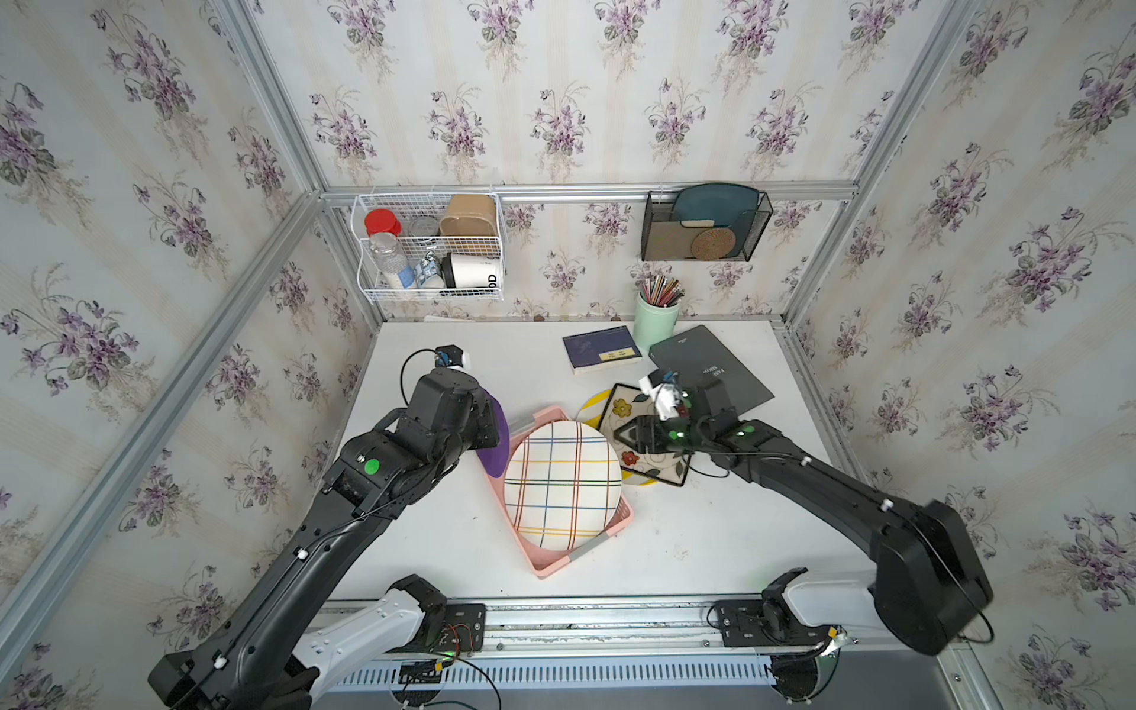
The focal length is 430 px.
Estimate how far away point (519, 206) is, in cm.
102.6
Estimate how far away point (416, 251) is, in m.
0.96
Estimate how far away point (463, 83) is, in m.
0.83
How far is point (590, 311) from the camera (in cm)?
126.4
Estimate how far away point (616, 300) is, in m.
1.23
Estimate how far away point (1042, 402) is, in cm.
62.7
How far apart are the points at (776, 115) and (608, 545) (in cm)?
91.9
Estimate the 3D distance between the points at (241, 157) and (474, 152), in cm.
41.7
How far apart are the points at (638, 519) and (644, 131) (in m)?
0.80
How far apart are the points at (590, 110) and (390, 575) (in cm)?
91.7
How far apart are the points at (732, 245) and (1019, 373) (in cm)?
53.8
